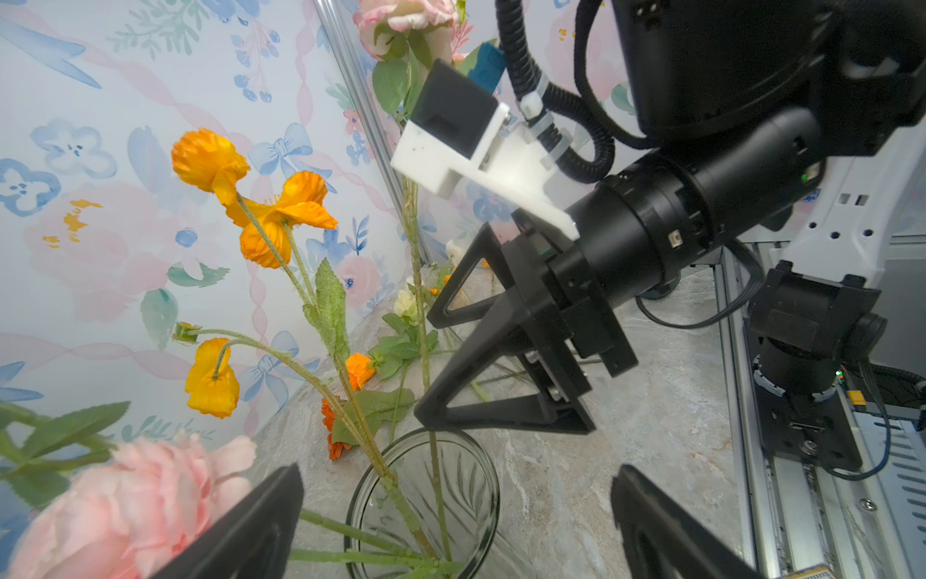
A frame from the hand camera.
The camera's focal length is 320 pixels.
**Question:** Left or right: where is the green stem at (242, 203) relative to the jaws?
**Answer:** left

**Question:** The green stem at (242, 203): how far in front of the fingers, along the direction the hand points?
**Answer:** 0.148 m

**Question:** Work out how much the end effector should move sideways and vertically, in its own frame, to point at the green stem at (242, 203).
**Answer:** left: 0.137 m / up: 0.043 m

